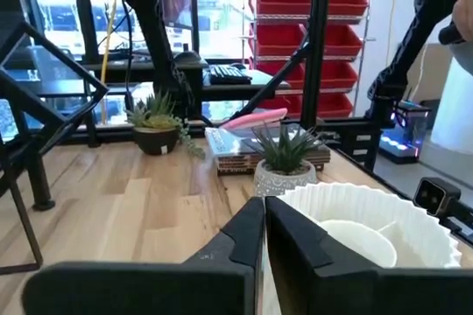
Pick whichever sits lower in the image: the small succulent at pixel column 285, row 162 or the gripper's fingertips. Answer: In the image, the gripper's fingertips appear lower than the small succulent at pixel column 285, row 162.
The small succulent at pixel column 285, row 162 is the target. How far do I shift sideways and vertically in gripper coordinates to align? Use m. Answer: It's 0.059 metres right and 0.095 metres down.
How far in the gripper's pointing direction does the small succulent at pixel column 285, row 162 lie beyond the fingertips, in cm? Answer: Roughly 30.9 centimetres ahead of the tips.
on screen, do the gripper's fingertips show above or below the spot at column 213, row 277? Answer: The gripper's fingertips appear above the spot at column 213, row 277 in the frame.
